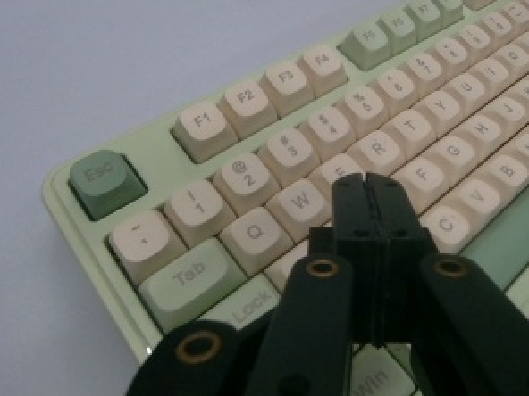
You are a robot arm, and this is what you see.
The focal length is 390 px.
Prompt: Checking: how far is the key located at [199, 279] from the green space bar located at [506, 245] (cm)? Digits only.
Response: 10

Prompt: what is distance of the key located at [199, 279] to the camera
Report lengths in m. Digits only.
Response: 0.11

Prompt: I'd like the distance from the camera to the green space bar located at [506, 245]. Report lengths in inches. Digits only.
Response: 5

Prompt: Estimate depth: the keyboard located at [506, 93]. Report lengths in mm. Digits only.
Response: 177

